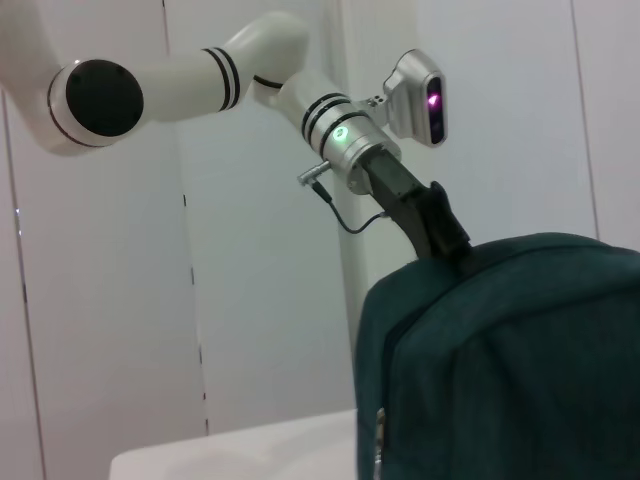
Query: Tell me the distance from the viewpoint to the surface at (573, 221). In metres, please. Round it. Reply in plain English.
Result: Approximately 0.8 m.
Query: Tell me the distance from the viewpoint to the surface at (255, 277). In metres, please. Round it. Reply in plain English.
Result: Approximately 1.5 m.
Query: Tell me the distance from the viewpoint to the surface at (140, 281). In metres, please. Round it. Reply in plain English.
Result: Approximately 1.5 m.
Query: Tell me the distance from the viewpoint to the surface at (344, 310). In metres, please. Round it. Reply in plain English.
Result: Approximately 1.5 m.
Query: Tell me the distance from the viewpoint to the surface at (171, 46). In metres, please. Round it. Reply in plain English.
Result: Approximately 1.5 m.
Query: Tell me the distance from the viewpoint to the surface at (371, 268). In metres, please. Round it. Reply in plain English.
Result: Approximately 1.4 m.
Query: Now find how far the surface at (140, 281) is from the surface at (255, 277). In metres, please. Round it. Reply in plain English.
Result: ~0.3 m
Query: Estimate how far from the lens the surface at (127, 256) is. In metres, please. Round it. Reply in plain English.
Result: It's roughly 1.5 m from the lens.
